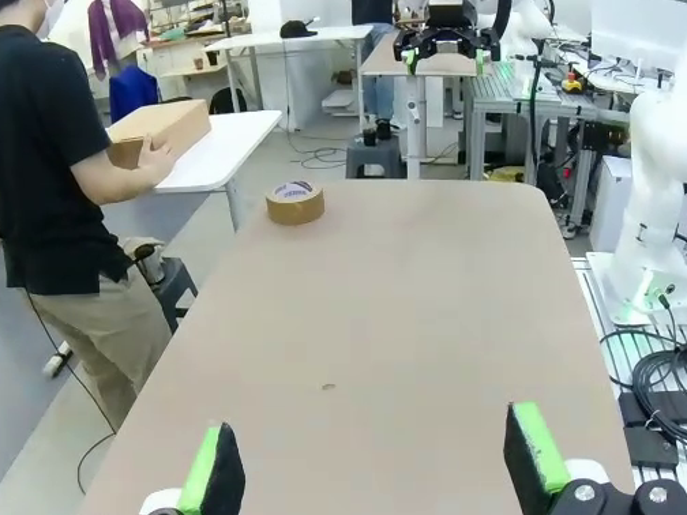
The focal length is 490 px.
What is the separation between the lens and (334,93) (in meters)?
4.430

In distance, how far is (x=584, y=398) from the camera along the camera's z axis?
536 millimetres

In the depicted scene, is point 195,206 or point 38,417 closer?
point 38,417

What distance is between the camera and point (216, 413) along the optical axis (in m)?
0.561

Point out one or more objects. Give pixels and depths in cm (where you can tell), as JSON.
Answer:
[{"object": "cardboard box", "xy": [158, 130]}, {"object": "tan table", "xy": [410, 331], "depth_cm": 66.0}, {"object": "tape roll", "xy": [295, 202], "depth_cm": 90.9}]

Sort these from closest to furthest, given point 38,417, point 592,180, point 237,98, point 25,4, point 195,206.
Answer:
point 25,4 < point 38,417 < point 592,180 < point 195,206 < point 237,98

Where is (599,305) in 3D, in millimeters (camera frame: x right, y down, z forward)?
(511, 92, 893)

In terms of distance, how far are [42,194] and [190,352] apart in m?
0.449

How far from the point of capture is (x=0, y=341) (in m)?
2.024

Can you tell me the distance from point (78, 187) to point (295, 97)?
3.309 metres

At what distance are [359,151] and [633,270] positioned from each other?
1.972 m

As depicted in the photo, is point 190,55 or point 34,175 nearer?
point 34,175

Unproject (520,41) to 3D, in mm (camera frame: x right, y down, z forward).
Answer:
(849, -1038, 2116)

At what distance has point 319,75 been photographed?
165.53 inches

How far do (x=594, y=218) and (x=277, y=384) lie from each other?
2.154 metres

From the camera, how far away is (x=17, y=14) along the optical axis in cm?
72.5

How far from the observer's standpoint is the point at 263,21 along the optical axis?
12.501 feet

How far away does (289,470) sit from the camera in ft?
1.610
